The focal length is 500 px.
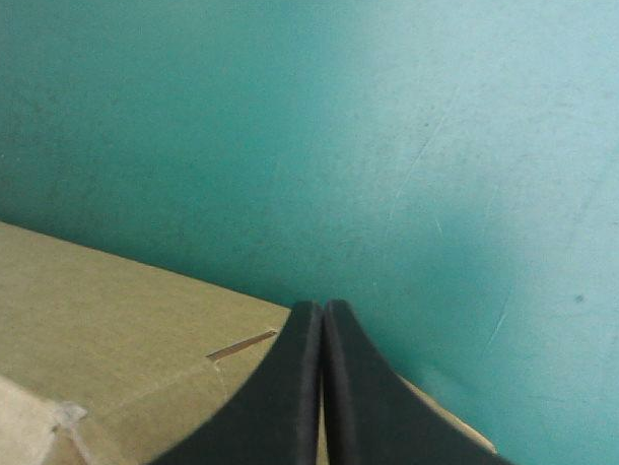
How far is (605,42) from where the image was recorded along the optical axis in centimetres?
23.6

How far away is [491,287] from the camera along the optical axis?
0.856 ft

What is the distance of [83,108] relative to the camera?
1.041 ft

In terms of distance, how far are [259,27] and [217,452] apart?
262mm

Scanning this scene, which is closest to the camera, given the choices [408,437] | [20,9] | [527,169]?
[408,437]

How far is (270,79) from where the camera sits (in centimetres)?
28.3

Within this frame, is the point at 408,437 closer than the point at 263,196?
Yes

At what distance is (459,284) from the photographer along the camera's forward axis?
26.5 centimetres

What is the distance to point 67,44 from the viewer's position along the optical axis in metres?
0.317

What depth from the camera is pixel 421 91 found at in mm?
261

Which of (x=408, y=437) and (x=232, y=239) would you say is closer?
(x=408, y=437)

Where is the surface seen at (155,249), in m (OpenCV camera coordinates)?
(-0.095, 0.010, 0.312)

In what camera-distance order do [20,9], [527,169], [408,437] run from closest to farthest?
[408,437]
[527,169]
[20,9]

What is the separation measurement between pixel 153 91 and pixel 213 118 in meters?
0.043

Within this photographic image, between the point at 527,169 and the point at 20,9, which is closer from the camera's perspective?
the point at 527,169

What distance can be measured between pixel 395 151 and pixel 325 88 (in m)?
0.053

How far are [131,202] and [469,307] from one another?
0.209m

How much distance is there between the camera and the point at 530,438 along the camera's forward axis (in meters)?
0.261

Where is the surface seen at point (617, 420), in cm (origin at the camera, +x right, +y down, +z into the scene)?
(14.9, 9.1, 24.8)

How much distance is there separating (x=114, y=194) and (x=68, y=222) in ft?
0.127

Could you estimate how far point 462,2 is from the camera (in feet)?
0.827

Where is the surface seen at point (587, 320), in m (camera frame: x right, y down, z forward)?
(0.136, 0.043, 0.249)

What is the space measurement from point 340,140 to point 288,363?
20.1 cm
